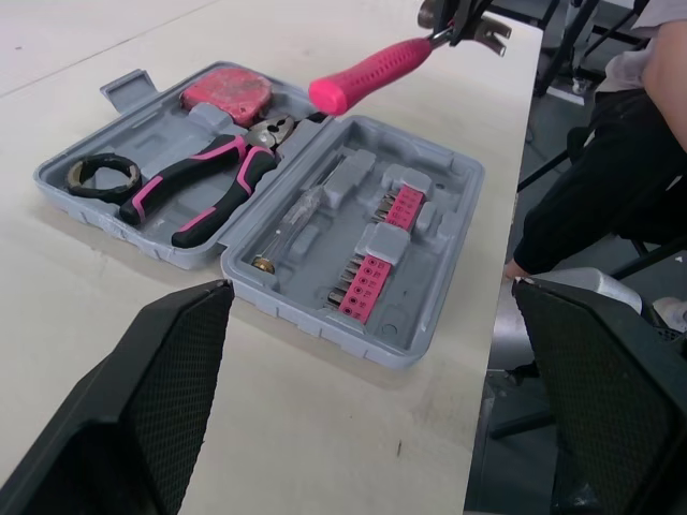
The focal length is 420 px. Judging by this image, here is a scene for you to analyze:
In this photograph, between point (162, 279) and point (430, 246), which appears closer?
point (162, 279)

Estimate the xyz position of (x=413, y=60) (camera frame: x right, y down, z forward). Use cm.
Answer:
(4.3, -12.0, 25.1)

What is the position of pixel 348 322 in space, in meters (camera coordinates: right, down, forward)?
(0.003, 0.032, 0.210)

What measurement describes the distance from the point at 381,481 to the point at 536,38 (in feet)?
2.272

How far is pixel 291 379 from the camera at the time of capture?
0.682 ft

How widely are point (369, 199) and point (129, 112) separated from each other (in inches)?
7.16

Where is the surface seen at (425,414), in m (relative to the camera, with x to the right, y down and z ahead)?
(0.042, 0.078, 0.208)

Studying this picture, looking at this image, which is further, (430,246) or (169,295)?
(430,246)

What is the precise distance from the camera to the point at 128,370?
0.202 feet

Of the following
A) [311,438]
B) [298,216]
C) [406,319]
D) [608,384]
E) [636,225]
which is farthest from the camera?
[636,225]

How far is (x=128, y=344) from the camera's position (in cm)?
6.6

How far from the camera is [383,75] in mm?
233

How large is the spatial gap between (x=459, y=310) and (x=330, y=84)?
14.9cm

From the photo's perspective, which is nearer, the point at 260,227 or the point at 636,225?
the point at 260,227

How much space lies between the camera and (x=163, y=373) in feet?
0.215

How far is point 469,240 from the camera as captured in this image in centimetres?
29.6

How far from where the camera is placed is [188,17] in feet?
1.539

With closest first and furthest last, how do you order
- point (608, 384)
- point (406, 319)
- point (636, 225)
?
point (608, 384) < point (406, 319) < point (636, 225)

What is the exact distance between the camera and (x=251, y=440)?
18.7 cm

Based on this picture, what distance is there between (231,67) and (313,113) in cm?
9.0

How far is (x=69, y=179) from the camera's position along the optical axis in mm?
251

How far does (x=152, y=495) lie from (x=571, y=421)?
0.243ft

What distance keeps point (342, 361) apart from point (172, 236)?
116 millimetres
